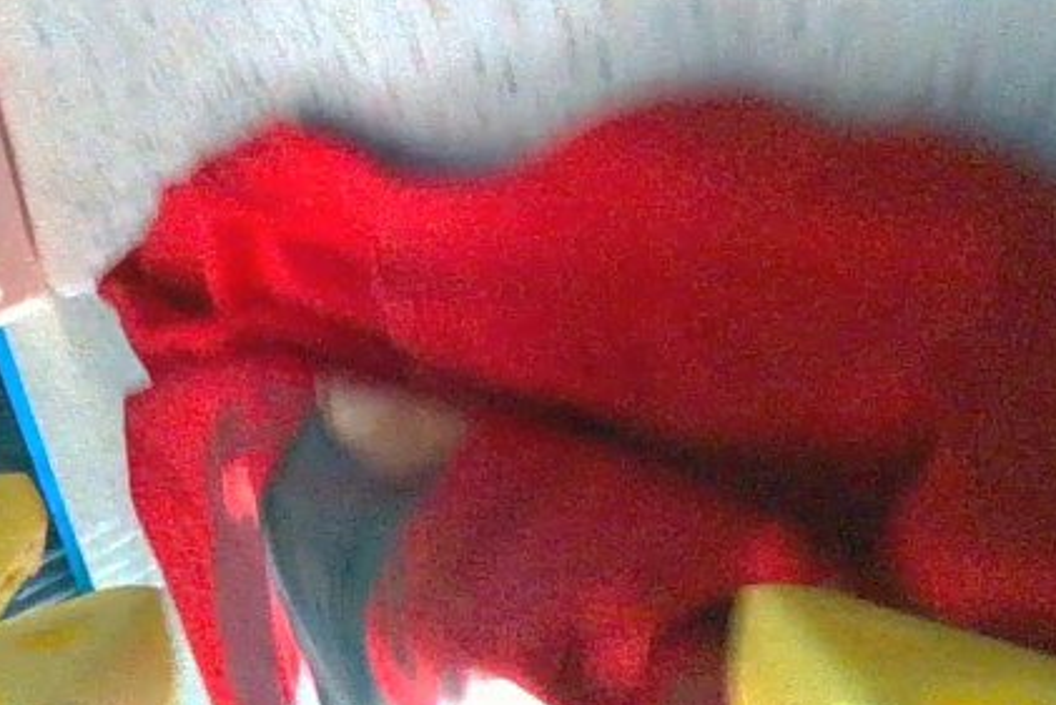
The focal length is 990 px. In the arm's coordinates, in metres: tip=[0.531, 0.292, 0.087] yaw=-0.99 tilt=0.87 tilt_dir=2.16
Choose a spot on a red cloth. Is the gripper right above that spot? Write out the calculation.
Red cloth: pixel (891, 334)
Where the gripper would land: (758, 431)
Error right in the image ≈ 0.013 m
Error up in the image ≈ 0.019 m
Image right, in the arm's axes = (cos(yaw), sin(yaw)) = (cos(-0.99), sin(-0.99)) = (0.549, -0.836)
Image up, in the arm's axes = (-sin(yaw), cos(yaw)) = (0.836, 0.549)
Move = error right × image right + error up × image up = 0.013 × (0.549, -0.836) + 0.019 × (0.836, 0.549) = (0.023, 0.000) m
New position = tip + move = (0.531, 0.292) + (0.023, 0.000) = (0.554, 0.292) m
Distance to move = √(0.023² + 0.000²) = 0.023 m
Lined up (within 0.02 m)? 0.023 ≥ 0.02, so no
